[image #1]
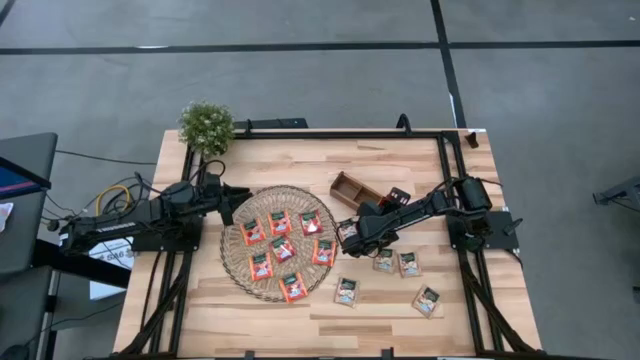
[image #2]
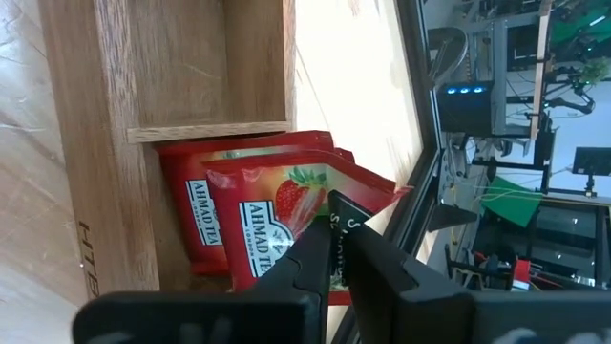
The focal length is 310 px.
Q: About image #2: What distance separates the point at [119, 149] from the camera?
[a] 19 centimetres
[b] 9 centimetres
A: [b] 9 centimetres
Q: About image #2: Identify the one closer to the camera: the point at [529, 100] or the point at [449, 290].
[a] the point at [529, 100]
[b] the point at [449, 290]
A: [b] the point at [449, 290]
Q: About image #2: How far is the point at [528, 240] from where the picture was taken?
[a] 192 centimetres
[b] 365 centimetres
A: [b] 365 centimetres
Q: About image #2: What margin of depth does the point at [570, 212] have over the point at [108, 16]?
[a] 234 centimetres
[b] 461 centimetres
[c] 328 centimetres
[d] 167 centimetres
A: [c] 328 centimetres
